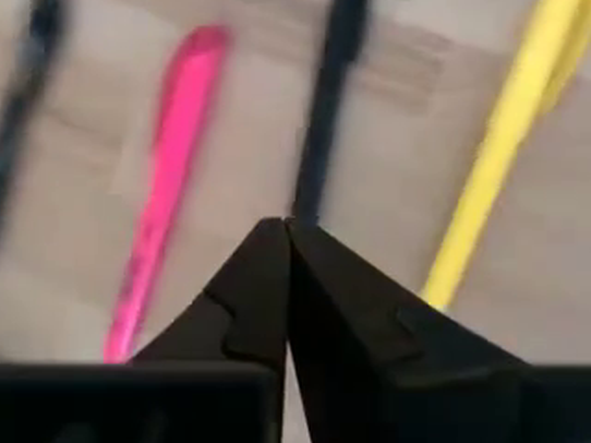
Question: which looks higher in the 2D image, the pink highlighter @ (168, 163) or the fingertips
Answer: The pink highlighter @ (168, 163).

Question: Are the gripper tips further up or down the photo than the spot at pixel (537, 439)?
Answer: Up.

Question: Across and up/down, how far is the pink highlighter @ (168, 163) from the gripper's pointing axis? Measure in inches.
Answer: 1.2 inches to the left / 1.2 inches down.

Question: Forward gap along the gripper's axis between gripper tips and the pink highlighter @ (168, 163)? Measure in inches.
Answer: ~4.1 inches.

